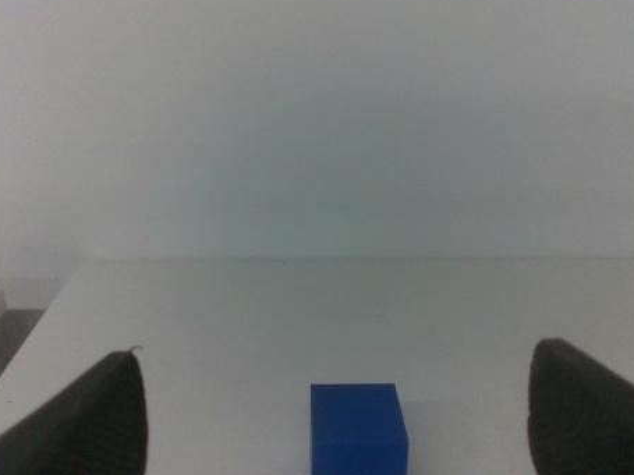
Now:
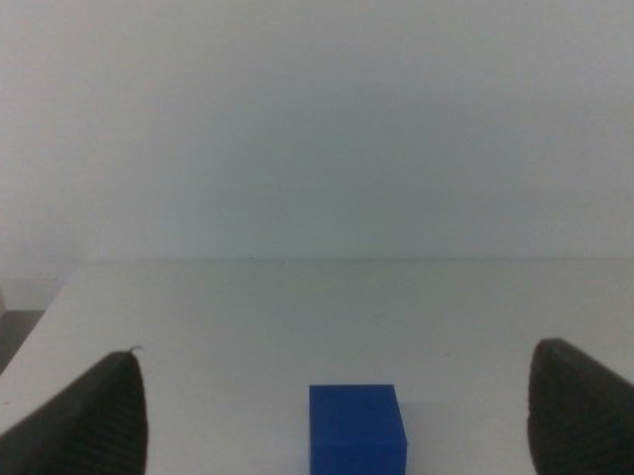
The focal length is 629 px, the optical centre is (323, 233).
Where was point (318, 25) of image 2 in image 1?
[319, 25]
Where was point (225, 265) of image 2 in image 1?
[225, 264]
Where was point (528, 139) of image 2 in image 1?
[529, 139]
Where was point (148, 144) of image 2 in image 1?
[149, 143]
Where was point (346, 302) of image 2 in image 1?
[347, 302]
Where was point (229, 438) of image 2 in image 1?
[230, 437]
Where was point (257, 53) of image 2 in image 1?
[258, 52]
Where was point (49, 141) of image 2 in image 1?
[50, 140]
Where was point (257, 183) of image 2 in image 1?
[258, 182]
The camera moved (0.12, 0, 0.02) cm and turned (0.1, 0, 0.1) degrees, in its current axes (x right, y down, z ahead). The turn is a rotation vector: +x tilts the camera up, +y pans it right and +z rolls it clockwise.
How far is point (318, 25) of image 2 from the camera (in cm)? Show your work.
In image 1: (319, 25)
Lens distortion: small
Corrected for the turn = (319, 25) rotated by (-0.1, 0, -0.1) degrees = (319, 26)
Parallax in x = 319 - 318 = 1 px, too small to triangulate
Estimated depth ≈ 56.2 cm
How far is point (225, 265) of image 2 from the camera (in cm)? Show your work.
In image 1: (225, 264)
Lens distortion: small
Corrected for the turn = (225, 264) rotated by (-0.1, 0, -0.1) degrees = (225, 265)
Parallax in x = 225 - 225 = 0 px, too small to triangulate
Estimated depth ≈ 63.8 cm
